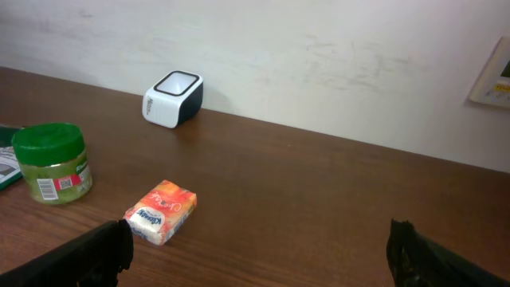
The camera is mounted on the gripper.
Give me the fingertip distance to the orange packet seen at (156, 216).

23.0 cm, roughly.

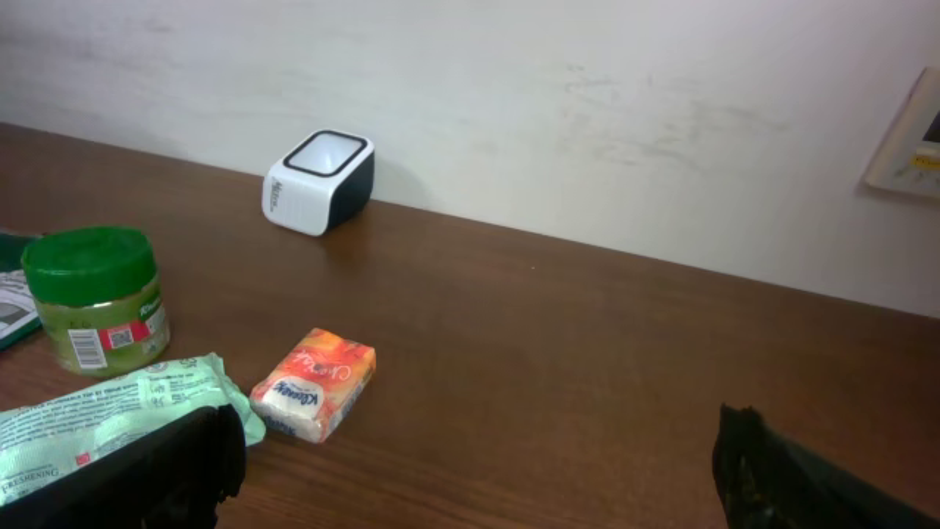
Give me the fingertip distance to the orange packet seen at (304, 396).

23.1 cm, roughly.

